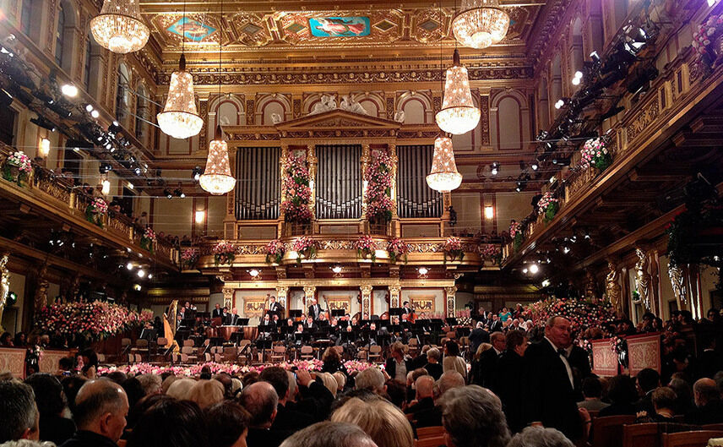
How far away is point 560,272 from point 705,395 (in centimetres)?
1548

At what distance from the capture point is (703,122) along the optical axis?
8.72m

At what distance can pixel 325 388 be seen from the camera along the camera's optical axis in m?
5.93

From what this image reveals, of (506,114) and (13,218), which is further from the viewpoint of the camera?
(506,114)

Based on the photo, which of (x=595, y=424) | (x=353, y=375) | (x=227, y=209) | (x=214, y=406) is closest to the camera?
(x=214, y=406)

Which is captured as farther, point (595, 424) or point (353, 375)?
point (353, 375)

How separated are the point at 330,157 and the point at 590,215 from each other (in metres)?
11.0

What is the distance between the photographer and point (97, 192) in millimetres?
18125

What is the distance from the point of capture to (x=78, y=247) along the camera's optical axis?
18.0 m

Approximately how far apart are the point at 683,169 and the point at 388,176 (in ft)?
41.4

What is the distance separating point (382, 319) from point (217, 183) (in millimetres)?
6843

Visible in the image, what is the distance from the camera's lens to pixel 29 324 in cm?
1602

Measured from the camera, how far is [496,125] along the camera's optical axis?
24.9 meters

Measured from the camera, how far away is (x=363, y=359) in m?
15.2

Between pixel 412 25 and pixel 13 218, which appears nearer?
pixel 13 218

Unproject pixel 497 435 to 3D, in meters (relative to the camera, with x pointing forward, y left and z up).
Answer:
(3.10, -0.64, -0.99)

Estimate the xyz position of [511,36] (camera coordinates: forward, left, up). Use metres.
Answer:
(24.19, -5.46, 6.79)

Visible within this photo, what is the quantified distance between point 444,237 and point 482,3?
14087mm

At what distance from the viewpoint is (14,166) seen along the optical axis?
12.7m

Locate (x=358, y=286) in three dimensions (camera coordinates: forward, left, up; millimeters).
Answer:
(22281, 99, -2124)

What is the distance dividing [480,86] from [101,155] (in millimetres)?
13642

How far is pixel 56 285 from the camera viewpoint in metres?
17.9

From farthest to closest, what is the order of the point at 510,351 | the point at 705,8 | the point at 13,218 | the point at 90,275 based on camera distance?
the point at 90,275 → the point at 13,218 → the point at 705,8 → the point at 510,351
